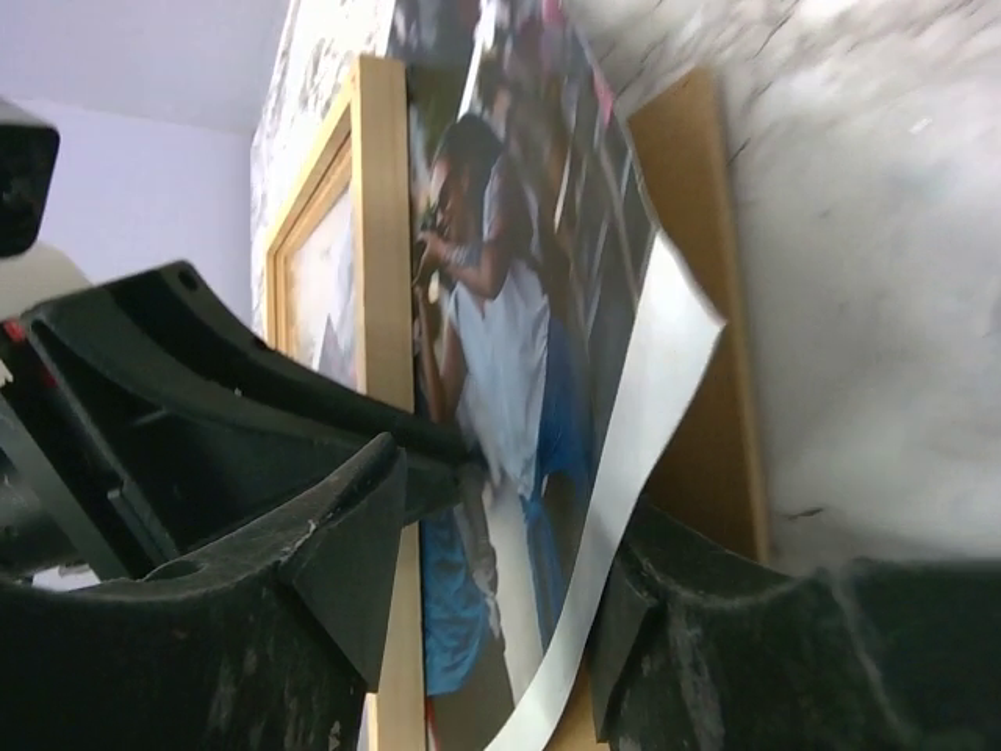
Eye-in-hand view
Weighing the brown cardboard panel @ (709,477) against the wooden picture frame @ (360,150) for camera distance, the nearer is the brown cardboard panel.
